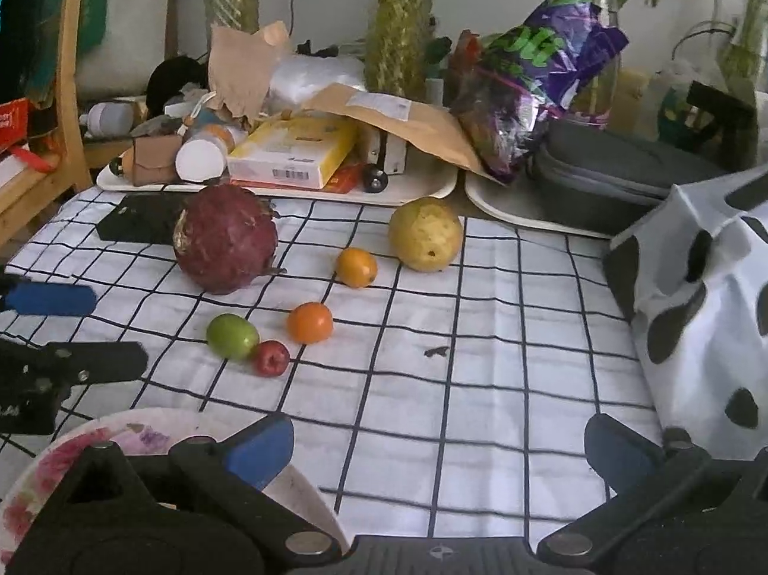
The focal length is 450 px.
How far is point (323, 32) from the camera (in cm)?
87.2
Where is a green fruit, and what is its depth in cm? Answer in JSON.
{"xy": [233, 336], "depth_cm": 24.7}
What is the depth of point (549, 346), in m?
0.29
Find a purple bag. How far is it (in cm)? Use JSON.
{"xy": [541, 69], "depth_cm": 36.9}
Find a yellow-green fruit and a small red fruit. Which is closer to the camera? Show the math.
Yellow-green fruit: pixel (426, 233), depth ≈ 30.4 cm
Small red fruit: pixel (272, 358), depth ≈ 24.6 cm
Comparison: 24.6 < 30.4
Closer to the camera: small red fruit
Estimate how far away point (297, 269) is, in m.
0.33
